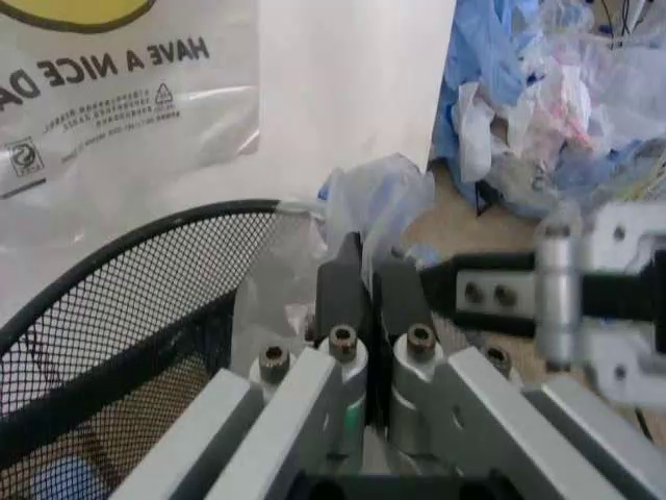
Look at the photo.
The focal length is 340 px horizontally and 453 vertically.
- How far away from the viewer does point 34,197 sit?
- I'd say 10.0 inches.
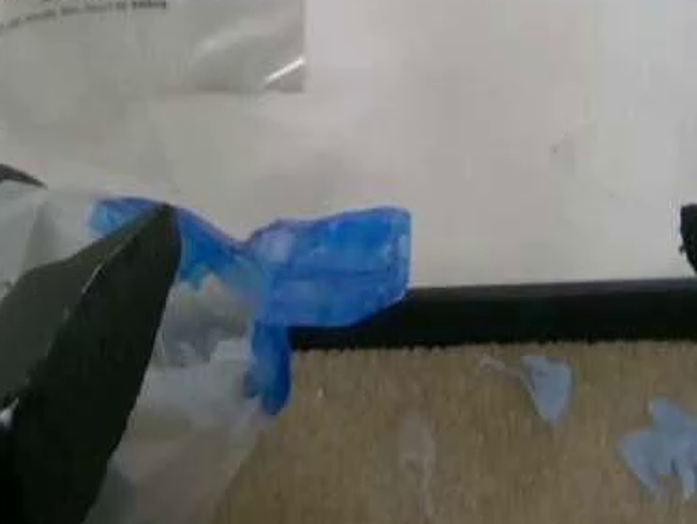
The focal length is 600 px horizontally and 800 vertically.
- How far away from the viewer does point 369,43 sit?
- I'd say 16.3 inches.
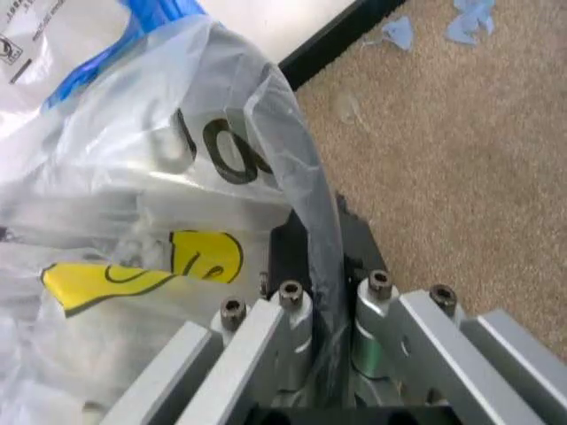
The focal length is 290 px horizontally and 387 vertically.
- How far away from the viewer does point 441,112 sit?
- I'd say 15.2 inches.
